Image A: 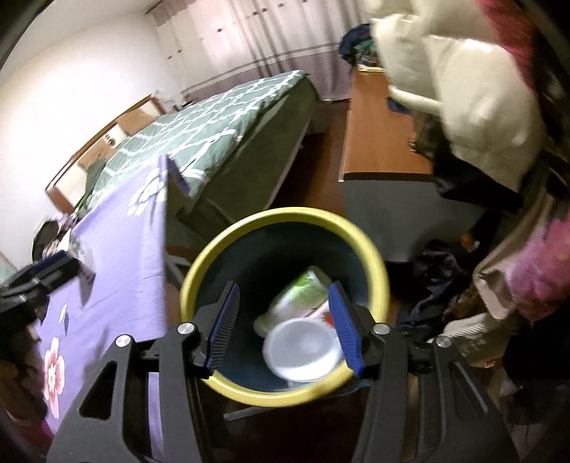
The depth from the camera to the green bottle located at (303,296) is 30.7 centimetres.
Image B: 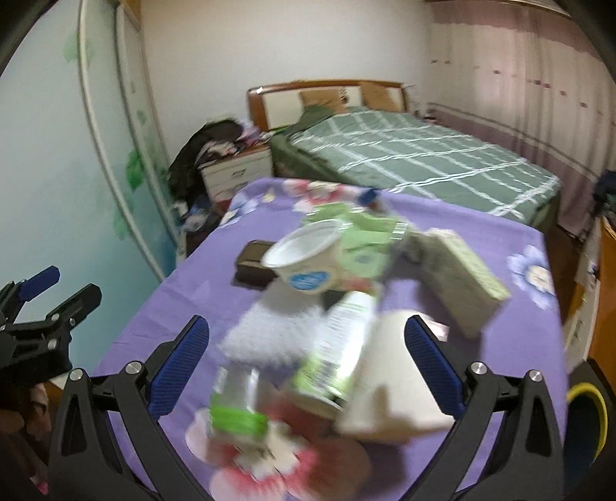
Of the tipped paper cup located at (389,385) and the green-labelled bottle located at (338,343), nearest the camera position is the tipped paper cup.
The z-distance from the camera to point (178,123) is 169.6 centimetres.
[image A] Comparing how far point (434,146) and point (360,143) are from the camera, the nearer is point (434,146).
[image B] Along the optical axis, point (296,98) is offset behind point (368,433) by 181.7 centimetres.
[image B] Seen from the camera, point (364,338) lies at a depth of 18.6 centimetres.
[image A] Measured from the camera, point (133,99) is 200.7 centimetres away.
